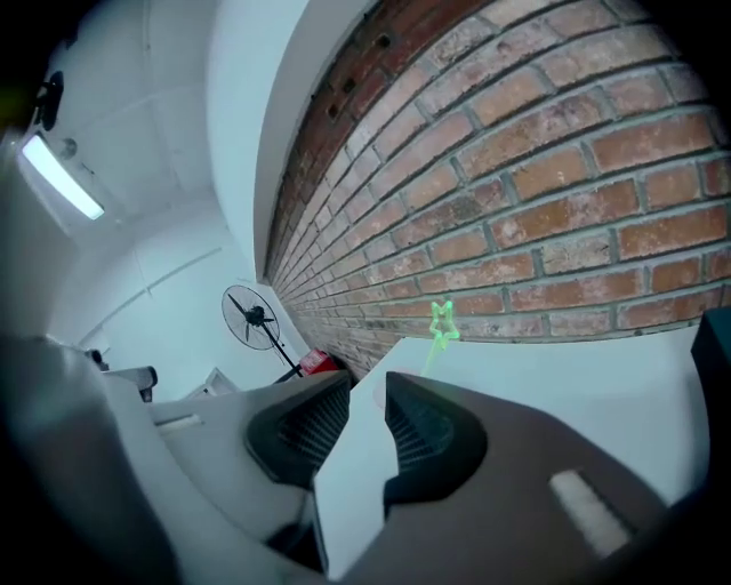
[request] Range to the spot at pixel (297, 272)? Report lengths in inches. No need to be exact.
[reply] 40 in
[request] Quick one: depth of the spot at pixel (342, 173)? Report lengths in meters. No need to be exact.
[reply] 0.39 m
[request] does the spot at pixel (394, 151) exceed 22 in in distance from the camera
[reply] no
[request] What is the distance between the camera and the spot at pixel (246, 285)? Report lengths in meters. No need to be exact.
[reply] 2.07 m
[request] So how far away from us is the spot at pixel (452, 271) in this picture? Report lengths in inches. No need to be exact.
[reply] 12 in
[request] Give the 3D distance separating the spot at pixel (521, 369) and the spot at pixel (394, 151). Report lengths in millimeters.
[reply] 453 mm
